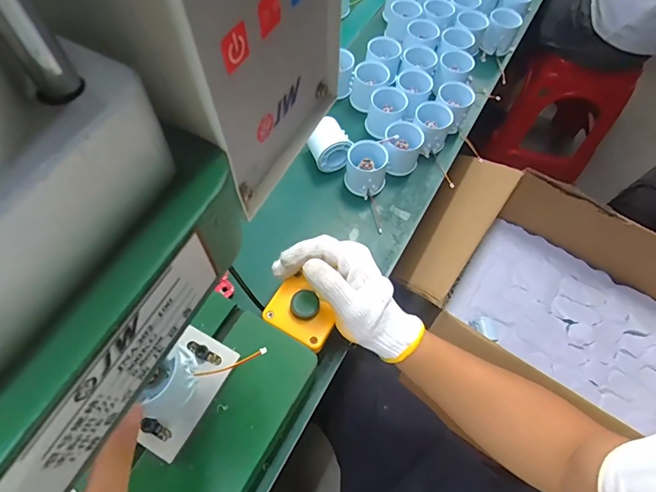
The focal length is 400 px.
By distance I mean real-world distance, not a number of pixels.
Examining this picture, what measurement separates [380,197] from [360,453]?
1.211 feet

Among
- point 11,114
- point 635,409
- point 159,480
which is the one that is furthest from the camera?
point 635,409

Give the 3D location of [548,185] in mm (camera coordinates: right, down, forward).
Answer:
(531, -145, 972)

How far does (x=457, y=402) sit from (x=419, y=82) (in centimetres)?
45.5

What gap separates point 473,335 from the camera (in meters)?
0.755

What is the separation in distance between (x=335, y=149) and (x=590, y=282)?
88.6 cm

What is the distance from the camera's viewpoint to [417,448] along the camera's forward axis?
1.869ft

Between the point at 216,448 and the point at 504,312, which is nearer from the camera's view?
the point at 216,448

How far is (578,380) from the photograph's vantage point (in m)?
0.930

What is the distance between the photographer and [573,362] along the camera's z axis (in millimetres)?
944

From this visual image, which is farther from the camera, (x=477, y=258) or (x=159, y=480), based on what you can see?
(x=477, y=258)

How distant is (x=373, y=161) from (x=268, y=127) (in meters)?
0.392

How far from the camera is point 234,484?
1.103 ft

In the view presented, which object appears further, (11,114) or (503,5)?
(503,5)

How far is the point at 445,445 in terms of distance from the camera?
0.559 metres

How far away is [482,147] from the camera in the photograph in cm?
157.5

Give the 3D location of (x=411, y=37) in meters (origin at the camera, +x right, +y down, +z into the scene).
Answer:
(0.135, -0.337, 0.653)

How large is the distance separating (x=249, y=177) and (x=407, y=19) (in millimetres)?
636

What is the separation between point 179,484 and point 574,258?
1.105 m

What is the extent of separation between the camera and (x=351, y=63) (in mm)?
608

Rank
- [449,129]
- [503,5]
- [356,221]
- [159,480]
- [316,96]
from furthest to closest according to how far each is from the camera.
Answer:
[503,5], [449,129], [356,221], [159,480], [316,96]

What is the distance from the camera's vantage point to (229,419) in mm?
351

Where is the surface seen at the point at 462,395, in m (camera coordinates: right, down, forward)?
(0.141, 0.157, 0.424)
